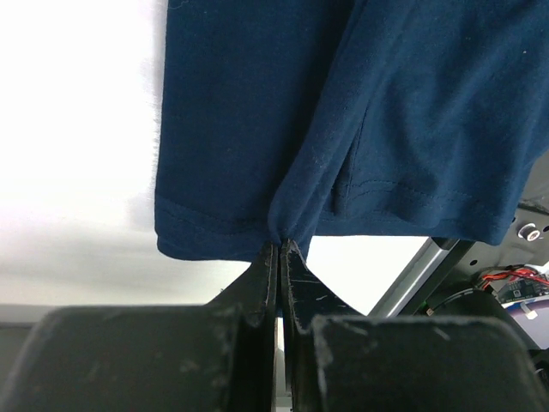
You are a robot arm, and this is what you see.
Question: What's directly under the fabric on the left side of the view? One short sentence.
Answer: A plain white surface is under the fabric there.

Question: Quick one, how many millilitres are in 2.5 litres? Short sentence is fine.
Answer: There are 2500 millilitres in 2.5 litres.

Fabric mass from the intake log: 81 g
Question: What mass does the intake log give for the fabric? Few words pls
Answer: 81 g

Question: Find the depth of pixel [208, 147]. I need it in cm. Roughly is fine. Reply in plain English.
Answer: Pixel [208, 147] sits about 15 cm away.

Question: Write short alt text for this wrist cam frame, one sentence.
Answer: A black two-fingered gripper pinches a fold of navy cloth over a white surface.

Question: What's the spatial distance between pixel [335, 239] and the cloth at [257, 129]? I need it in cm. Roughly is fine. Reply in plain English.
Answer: Somewhere around 9 cm.

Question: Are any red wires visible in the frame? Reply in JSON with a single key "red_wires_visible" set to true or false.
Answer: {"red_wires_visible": true}

